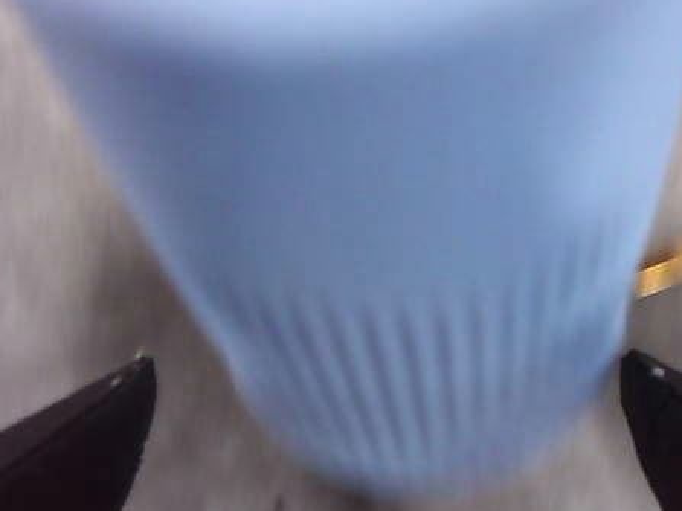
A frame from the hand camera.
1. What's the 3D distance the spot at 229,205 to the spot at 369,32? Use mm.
They're about 51mm apart.
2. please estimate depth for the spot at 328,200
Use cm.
I'd say 15.5cm.
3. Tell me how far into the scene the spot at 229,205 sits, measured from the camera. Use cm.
The depth is 16.5cm.
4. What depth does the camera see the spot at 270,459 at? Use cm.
19.1cm.
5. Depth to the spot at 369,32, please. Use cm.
Close to 15.3cm.
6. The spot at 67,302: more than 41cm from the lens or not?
Nope
